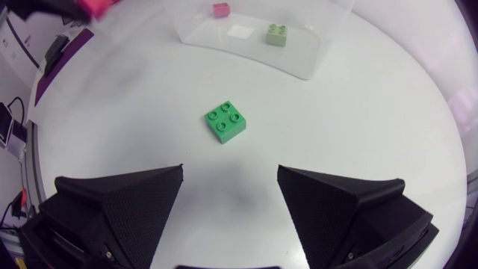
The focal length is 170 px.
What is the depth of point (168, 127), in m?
0.193
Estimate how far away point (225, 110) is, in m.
0.173
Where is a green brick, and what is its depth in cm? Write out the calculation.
Position in the image: (225, 119)
Edge pixels: (212, 130), (238, 112)
Size in the image = √((238 − 212)² + (130 − 112)²) = 32 px
Physical size ≈ 3.1 cm
Distance = focal length × physical size ÷ size in the image = 170 × 3.1 ÷ 32 = 16.5 cm
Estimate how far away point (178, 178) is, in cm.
10.7
